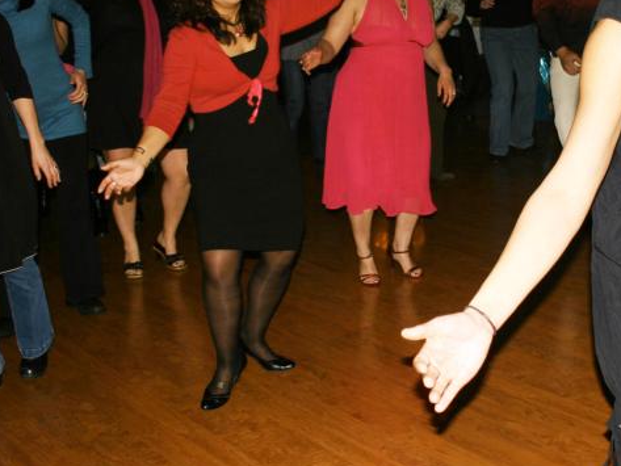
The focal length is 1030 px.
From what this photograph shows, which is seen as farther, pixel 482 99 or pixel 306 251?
pixel 482 99

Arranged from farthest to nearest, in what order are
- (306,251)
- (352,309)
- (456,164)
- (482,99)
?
(482,99) > (456,164) > (306,251) > (352,309)

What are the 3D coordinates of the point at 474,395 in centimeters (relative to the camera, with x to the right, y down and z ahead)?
(56, 56, 352)

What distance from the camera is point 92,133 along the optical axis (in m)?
4.96

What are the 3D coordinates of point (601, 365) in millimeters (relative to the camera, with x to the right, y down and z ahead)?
(587, 269, 2048)

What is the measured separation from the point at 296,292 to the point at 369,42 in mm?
1181

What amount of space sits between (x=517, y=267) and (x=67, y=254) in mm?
3273

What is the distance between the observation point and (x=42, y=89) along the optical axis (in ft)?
14.0

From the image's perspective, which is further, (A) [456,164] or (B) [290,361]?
(A) [456,164]

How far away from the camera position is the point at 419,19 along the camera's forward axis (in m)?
4.60

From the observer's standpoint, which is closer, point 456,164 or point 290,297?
point 290,297

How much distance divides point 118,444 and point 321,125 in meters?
4.40

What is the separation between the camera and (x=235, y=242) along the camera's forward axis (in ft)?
11.4

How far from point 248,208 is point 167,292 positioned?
5.06 ft

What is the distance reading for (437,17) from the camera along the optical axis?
21.9 ft

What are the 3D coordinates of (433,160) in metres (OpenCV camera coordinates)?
(0.79, -0.46, 6.57)

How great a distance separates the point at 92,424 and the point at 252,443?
0.58 meters

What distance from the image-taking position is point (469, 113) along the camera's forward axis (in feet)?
31.4

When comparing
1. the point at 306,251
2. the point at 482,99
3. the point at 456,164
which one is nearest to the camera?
the point at 306,251

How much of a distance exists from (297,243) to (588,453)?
1.19m

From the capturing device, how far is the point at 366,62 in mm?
4589

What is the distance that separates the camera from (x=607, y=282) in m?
1.97

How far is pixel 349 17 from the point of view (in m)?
4.48
